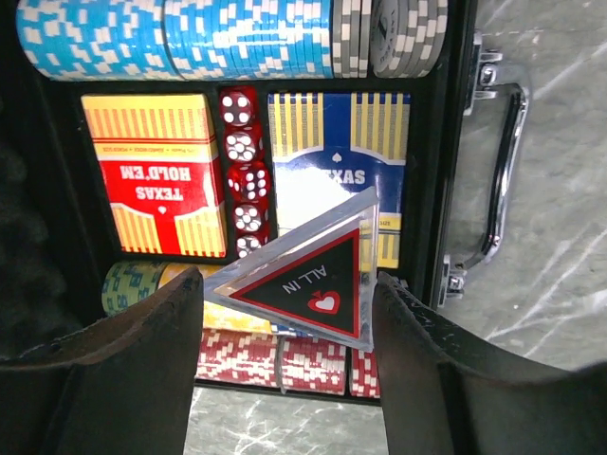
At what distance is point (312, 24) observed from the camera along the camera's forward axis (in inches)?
6.20

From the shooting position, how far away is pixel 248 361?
0.816ft

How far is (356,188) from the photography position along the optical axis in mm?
203

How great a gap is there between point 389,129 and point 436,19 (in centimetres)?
4.9

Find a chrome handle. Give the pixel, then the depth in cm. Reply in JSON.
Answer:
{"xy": [506, 171], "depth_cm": 21.1}

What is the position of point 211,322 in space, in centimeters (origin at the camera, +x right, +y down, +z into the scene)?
(-5.3, 5.5, 23.8)

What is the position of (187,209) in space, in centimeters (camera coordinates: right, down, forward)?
(-6.4, -1.0, 22.7)

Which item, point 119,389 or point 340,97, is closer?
point 119,389

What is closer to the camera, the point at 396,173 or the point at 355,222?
the point at 355,222

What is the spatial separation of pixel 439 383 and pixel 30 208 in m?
0.229

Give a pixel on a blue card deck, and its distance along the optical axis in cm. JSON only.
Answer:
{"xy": [335, 133], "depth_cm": 19.3}

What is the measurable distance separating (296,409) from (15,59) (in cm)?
29.3

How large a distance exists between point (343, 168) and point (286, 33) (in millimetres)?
67

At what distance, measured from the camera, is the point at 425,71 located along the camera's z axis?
6.52 inches

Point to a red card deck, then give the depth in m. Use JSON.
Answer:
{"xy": [154, 174], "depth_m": 0.221}

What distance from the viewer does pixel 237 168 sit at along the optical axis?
215 millimetres

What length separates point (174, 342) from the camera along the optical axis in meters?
0.109

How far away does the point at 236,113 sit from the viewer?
19.8 centimetres

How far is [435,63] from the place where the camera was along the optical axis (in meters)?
0.163

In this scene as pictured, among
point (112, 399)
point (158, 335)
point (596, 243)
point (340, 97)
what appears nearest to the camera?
point (112, 399)
